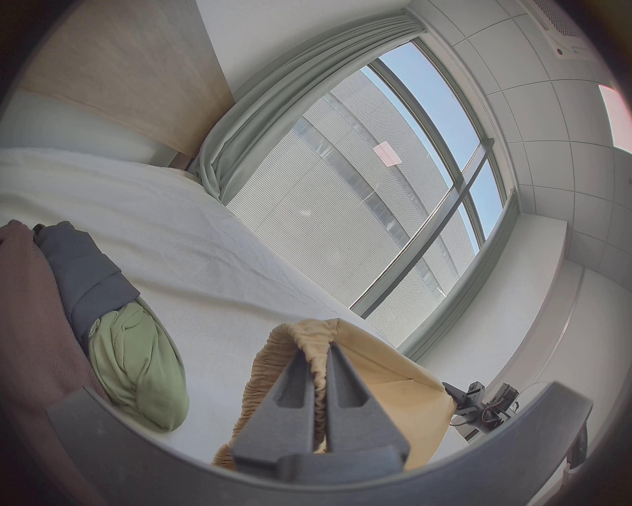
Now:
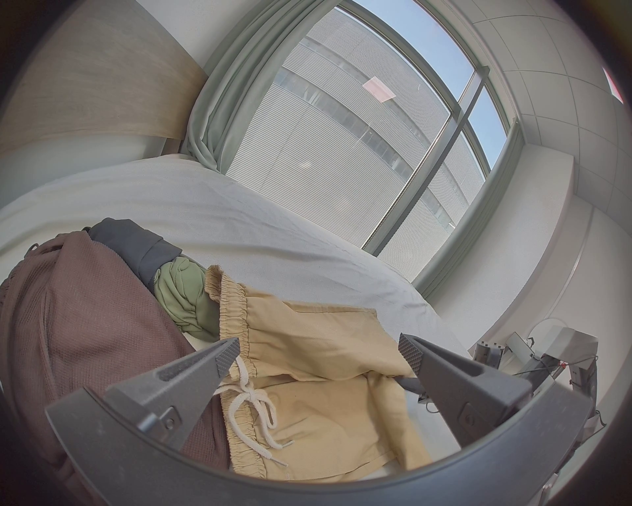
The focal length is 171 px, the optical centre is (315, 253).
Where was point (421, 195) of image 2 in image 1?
[416, 262]
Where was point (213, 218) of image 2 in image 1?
[195, 253]
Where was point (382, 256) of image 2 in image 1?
[370, 319]
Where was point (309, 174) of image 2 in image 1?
[309, 225]
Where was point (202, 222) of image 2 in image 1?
[180, 256]
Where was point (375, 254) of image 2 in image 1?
[364, 316]
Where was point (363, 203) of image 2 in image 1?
[357, 262]
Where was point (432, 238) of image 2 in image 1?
[422, 304]
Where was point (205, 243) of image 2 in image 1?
[175, 286]
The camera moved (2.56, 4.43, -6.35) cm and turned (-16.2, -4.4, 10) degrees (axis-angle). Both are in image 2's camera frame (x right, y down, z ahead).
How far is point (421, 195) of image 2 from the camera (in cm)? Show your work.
Match in image 1: (416, 262)
Lens distortion: too large to triangulate
Depth by eye ~ 126.2 cm
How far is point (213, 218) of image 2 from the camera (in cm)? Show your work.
Match in image 1: (195, 253)
Lens distortion: too large to triangulate
Depth by eye ~ 43.4 cm
